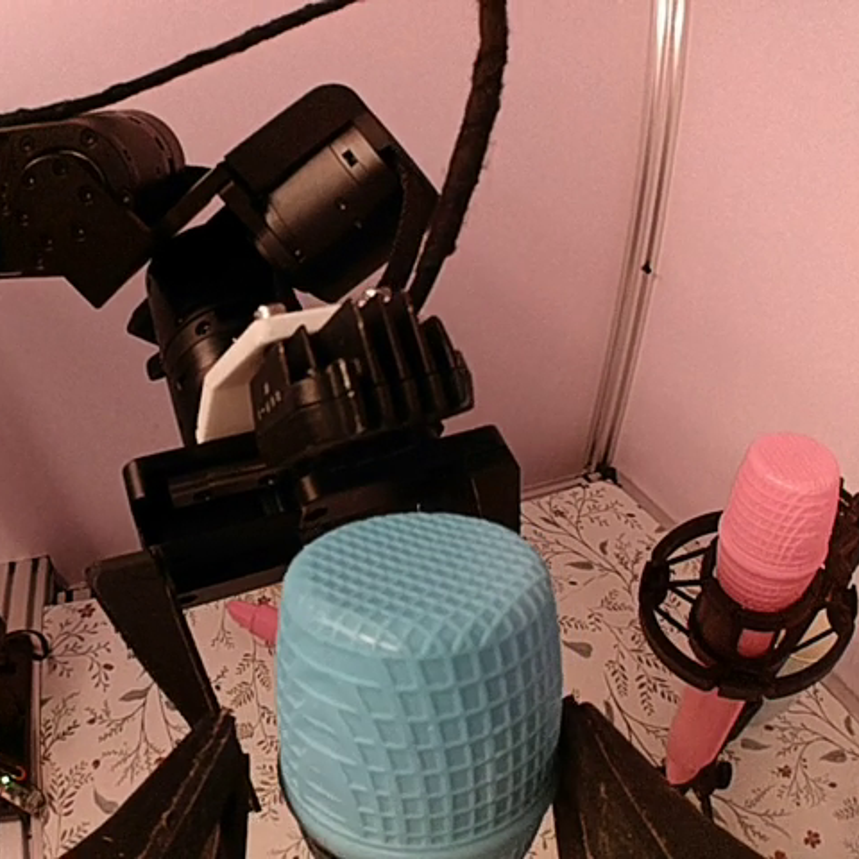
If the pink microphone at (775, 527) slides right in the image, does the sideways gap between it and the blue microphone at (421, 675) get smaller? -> no
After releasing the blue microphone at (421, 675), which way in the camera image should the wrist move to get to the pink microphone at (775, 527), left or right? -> right
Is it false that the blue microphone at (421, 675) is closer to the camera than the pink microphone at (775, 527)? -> no
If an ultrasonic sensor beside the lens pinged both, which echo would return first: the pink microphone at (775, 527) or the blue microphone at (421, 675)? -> the blue microphone
